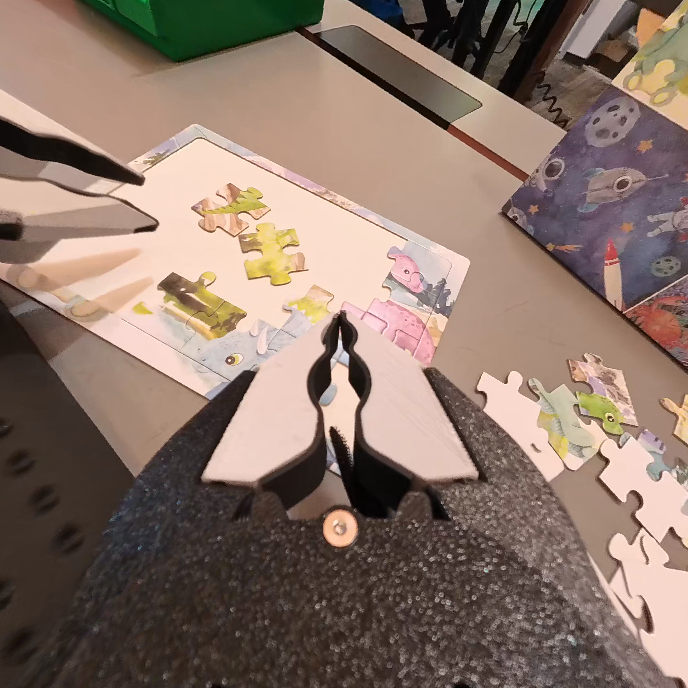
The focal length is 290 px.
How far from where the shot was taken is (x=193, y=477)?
64 millimetres

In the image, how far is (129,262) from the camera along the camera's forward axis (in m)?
0.207

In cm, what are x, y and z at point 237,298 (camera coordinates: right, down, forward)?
(-7.7, -3.3, 20.9)

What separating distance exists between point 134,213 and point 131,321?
0.067 m

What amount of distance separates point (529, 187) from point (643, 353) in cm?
18.1

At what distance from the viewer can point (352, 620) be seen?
4.1 cm

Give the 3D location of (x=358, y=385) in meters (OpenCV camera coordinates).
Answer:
(0.005, 0.015, 0.107)

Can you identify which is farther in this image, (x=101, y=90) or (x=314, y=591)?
(x=101, y=90)

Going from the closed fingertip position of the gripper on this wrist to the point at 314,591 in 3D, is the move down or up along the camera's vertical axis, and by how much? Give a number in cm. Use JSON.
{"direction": "down", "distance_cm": 5.3}

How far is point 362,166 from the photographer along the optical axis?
0.303 meters

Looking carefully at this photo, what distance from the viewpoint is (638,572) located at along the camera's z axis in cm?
16.9

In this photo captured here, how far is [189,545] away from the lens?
0.049 meters

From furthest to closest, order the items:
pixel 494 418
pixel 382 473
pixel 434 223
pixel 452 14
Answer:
1. pixel 452 14
2. pixel 434 223
3. pixel 494 418
4. pixel 382 473

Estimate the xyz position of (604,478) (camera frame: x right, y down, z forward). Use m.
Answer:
(0.172, 0.088, 0.190)

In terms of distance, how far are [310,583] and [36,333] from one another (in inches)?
8.96

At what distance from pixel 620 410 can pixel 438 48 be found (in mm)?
2815

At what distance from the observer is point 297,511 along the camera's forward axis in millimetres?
156

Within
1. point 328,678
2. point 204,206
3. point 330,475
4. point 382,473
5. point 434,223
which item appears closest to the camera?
point 328,678

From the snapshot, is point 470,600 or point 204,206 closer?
point 470,600

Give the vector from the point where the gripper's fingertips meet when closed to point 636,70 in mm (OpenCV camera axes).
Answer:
(218, -188, 62)

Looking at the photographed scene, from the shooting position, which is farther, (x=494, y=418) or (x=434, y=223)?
(x=434, y=223)

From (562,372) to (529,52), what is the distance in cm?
145.9

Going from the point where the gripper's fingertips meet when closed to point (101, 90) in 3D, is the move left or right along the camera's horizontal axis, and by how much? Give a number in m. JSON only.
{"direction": "left", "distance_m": 0.239}

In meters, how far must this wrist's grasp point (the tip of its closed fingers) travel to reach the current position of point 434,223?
0.187

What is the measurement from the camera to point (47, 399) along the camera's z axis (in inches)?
5.87

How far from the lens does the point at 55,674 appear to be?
3.9 centimetres

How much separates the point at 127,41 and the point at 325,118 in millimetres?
246
